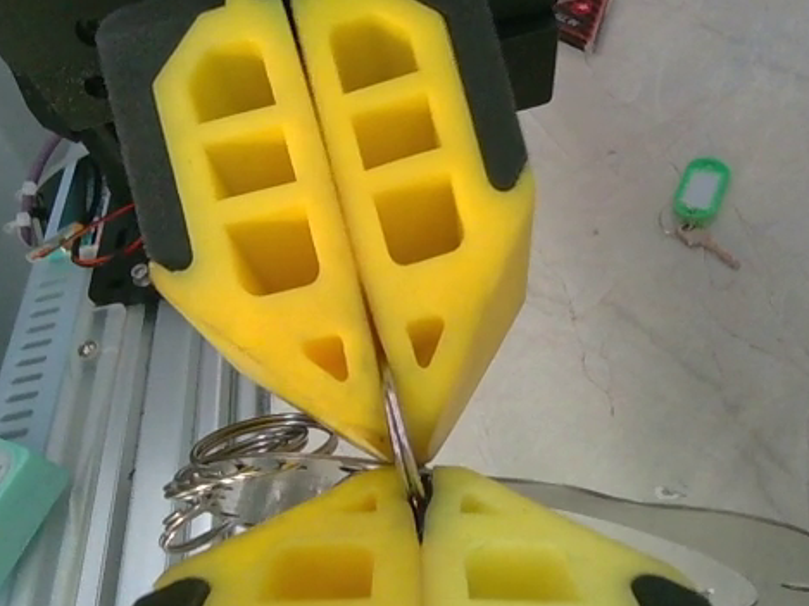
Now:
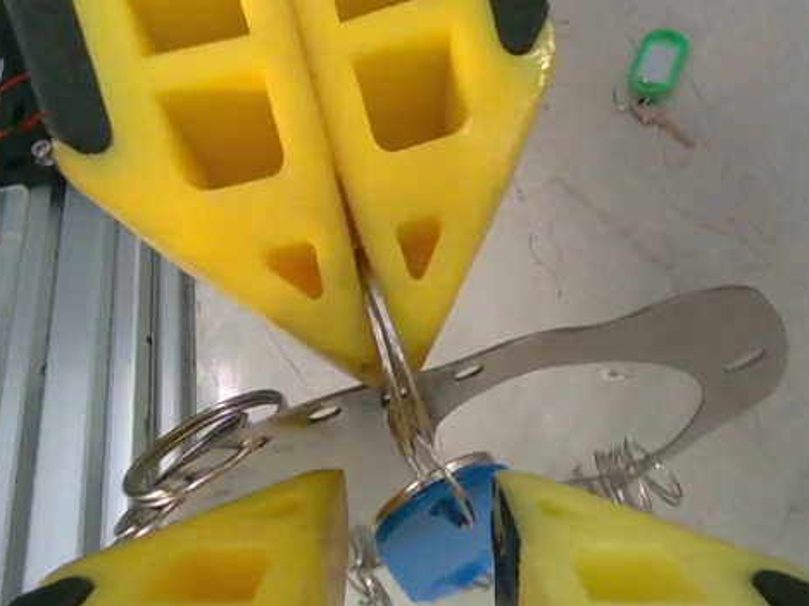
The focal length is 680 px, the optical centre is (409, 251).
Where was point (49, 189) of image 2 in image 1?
[143, 306]
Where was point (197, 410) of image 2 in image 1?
hidden
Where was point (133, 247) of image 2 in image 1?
[216, 366]
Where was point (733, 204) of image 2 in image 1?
[781, 325]
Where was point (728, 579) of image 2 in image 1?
on the gripper
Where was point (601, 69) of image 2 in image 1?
[647, 196]
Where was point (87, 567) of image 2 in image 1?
on the gripper
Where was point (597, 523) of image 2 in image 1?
on the gripper
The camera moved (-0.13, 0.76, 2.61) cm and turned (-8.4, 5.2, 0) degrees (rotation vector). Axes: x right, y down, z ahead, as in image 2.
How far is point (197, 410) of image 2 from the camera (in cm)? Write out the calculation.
In image 1: hidden, so can't triangulate
Estimated depth ≈ 27.1 cm
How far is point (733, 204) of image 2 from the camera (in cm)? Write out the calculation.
In image 1: (781, 325)
Lens distortion: small
With the camera's turn undone = (781, 325) rotated by (8.4, -5.2, 0) degrees = (703, 224)
Disparity in x = 703 - 733 = -30 px
Pixels from centre = 703 - 409 = 294 px
Depth = (focal length · move right - pixels from centre · move ahead) / disparity = (680 · (-0.13) - 294 · 2.61) / (-30) = (-88.4 - 767.34) / (-30) = -855.74 / (-30) = 28.5 cm
